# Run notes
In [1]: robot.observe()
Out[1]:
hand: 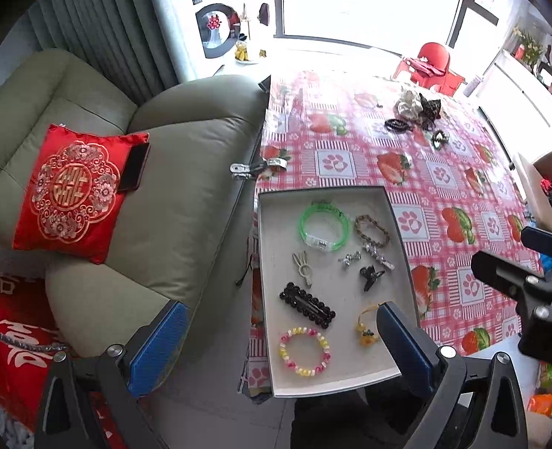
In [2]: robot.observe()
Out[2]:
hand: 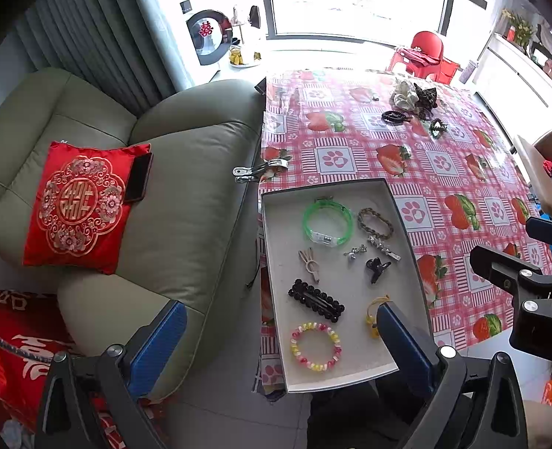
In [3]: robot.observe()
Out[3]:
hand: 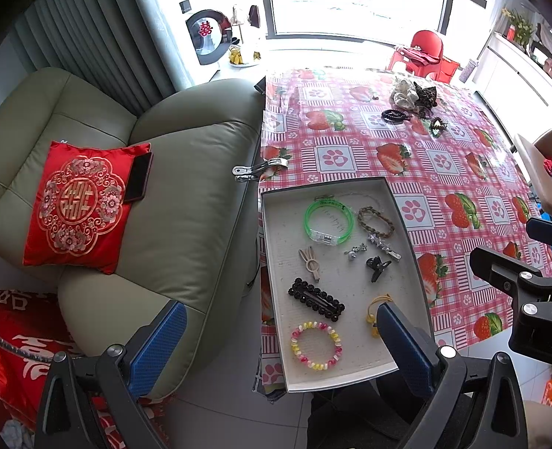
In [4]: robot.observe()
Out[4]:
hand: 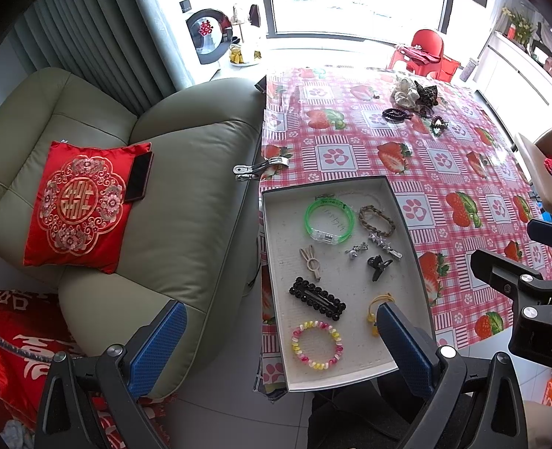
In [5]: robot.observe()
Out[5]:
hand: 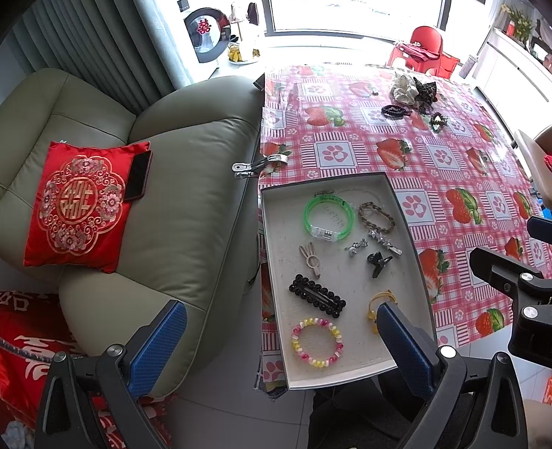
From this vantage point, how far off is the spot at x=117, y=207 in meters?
0.52
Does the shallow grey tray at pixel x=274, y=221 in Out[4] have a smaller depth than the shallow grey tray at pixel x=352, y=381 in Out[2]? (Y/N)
N
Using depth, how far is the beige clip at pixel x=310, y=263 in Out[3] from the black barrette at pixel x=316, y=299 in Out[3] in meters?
0.05
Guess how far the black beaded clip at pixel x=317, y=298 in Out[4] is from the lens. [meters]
0.29
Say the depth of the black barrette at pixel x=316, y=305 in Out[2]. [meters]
0.29
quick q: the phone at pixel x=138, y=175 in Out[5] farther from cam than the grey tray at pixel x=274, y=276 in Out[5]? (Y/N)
Y
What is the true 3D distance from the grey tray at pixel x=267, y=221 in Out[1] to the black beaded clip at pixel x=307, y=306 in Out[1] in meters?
0.14
